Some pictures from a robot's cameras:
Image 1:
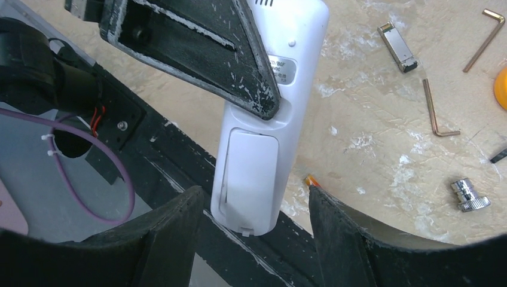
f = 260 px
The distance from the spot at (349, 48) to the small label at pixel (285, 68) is 0.202 m.
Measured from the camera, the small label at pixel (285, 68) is 0.123 m away.
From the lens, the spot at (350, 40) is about 0.289 m away.
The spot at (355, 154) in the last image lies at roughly 0.280 m from the camera.
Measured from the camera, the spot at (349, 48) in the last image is 0.289 m away.
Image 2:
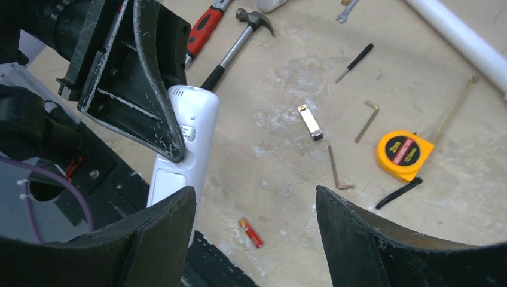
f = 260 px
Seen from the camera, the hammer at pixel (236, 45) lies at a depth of 0.435 m.
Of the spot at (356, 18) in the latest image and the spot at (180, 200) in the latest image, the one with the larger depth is the spot at (356, 18) in the latest image.
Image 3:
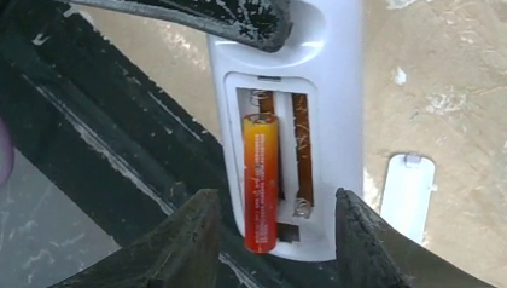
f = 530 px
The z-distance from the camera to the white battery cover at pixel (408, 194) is 0.321 m.
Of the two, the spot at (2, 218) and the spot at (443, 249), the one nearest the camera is the spot at (443, 249).
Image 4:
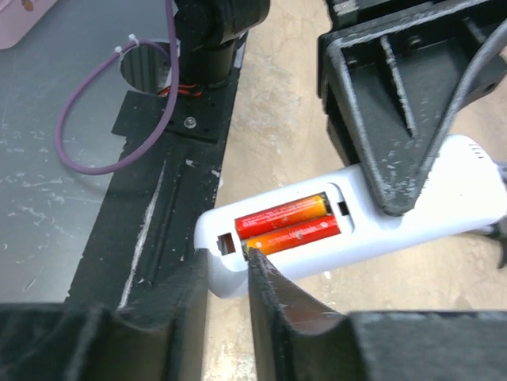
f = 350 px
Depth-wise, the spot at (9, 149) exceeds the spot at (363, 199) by 0.178 m.
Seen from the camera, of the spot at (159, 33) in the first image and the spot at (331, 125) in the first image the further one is the spot at (331, 125) in the first image.
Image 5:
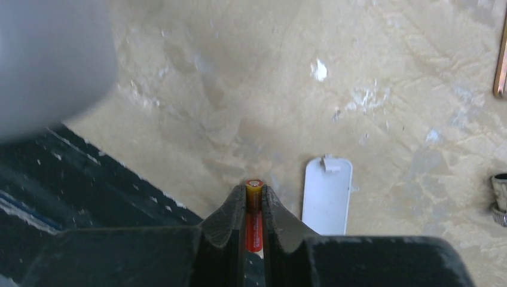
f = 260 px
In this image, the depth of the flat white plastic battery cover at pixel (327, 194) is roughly 0.152 m.
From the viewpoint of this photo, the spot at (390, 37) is 0.133 m away.
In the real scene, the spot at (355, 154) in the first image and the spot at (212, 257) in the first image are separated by 0.208 m, point to point.
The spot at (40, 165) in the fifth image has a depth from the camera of 0.146 m.
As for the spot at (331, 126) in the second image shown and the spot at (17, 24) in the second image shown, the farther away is the spot at (331, 126) in the second image shown.
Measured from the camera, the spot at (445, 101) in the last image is 0.143 m away.
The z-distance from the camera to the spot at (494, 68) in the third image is 0.292 m.
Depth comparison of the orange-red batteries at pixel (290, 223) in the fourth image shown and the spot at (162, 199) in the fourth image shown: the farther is the spot at (162, 199) in the fourth image shown.
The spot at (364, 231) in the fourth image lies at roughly 0.154 m from the camera.
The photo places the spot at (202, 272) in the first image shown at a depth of 0.320 m.
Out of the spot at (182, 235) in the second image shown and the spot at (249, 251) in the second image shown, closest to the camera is the spot at (182, 235) in the second image shown.
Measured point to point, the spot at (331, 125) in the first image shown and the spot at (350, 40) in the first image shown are 0.097 m apart.
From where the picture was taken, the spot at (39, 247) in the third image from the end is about 0.399 m away.
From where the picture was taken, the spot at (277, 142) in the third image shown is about 0.157 m away.
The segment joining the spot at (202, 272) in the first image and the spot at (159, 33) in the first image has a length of 0.289 m.
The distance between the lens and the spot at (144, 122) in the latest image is 0.140 m.
